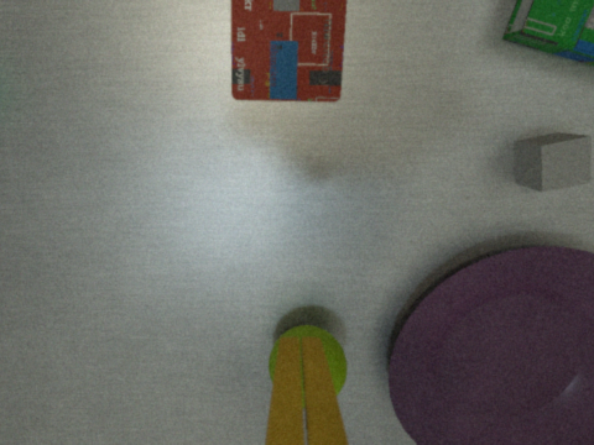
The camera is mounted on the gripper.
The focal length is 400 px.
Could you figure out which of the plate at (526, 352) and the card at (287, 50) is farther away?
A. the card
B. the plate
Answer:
B.
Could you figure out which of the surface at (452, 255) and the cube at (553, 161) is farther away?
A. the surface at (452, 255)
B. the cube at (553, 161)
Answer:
A.
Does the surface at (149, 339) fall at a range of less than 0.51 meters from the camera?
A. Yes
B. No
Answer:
A.
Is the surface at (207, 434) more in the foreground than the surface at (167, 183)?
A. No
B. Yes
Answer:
A.
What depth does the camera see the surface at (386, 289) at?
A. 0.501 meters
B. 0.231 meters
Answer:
B.
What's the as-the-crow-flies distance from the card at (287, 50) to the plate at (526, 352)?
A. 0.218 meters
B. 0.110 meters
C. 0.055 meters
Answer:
A.
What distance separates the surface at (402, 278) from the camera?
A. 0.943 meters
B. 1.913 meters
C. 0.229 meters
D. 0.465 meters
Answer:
C.
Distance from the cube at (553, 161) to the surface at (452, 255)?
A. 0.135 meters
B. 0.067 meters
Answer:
B.
